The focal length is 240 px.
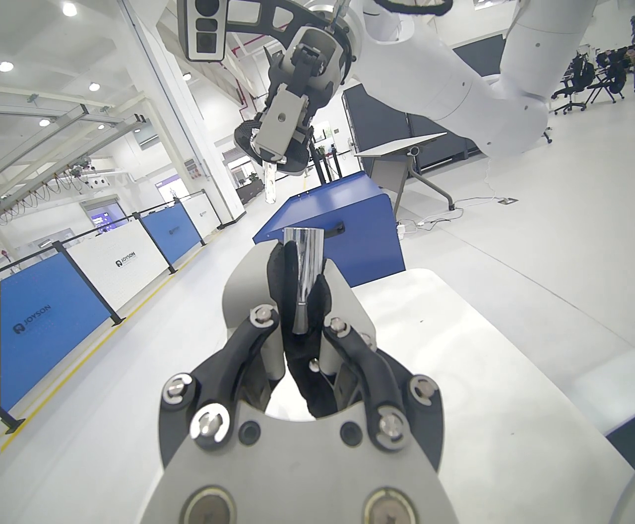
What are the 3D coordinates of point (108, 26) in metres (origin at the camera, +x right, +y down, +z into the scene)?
(-3.160, -3.884, 3.342)

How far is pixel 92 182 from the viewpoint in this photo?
493.1 centimetres

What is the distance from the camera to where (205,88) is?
19.993 feet

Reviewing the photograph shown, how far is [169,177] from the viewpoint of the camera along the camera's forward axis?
569.0cm

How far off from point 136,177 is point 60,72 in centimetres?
245.5

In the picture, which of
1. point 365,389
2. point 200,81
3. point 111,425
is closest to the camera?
point 365,389

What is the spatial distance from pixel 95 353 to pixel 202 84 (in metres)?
6.725

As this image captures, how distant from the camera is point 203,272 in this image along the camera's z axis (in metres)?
3.644

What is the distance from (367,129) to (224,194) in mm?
3854

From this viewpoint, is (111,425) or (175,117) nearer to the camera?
(111,425)

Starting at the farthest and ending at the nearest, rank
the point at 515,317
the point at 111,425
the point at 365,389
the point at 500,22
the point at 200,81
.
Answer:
1. the point at 200,81
2. the point at 500,22
3. the point at 111,425
4. the point at 515,317
5. the point at 365,389

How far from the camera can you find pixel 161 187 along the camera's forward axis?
5763mm

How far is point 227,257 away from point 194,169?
296.3cm

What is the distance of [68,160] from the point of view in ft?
14.611

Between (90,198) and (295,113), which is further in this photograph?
(90,198)

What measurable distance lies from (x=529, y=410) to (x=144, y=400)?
6.410 ft

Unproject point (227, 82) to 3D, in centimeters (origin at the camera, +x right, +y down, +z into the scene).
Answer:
(-215.1, -522.5, 650.3)

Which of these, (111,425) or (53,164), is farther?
(53,164)

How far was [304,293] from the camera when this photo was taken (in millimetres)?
108

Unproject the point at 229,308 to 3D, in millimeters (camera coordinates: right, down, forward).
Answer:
(-27, 15, 87)

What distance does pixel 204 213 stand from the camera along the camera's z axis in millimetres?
5799

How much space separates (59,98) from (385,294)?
6.010 meters

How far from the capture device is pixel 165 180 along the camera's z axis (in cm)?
572.5
